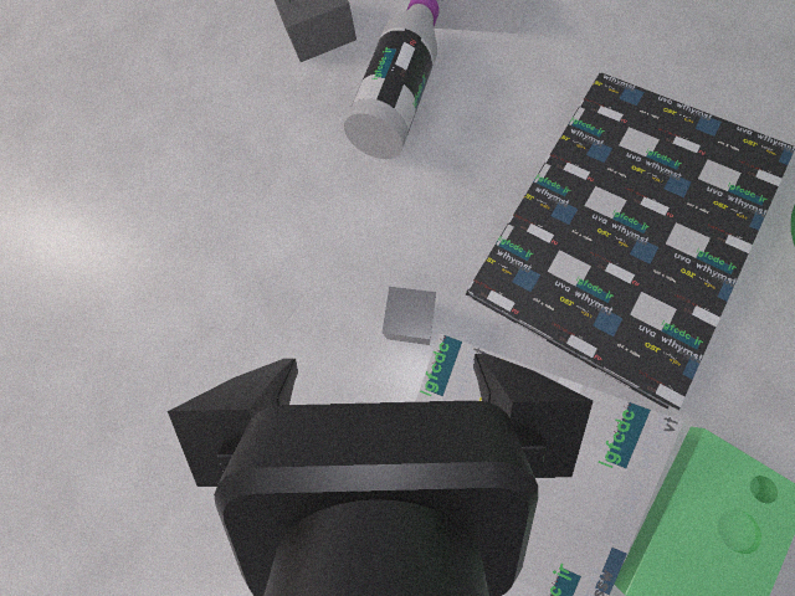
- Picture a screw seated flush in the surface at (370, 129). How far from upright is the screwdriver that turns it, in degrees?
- 90°.
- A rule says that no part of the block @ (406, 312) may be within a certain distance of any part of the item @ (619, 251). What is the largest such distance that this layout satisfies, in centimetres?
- 2.6cm.
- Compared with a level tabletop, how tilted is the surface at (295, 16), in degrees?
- 1°.
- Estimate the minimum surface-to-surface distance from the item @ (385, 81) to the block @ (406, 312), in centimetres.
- 13.0cm.
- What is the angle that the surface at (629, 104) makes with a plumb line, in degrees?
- 90°.
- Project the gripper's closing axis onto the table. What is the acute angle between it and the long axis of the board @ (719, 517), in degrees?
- 54°.
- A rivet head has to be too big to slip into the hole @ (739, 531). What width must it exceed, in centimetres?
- 2.5cm.
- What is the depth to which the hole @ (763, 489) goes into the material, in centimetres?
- 1.2cm.
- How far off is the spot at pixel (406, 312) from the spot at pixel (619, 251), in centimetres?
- 17.6cm.
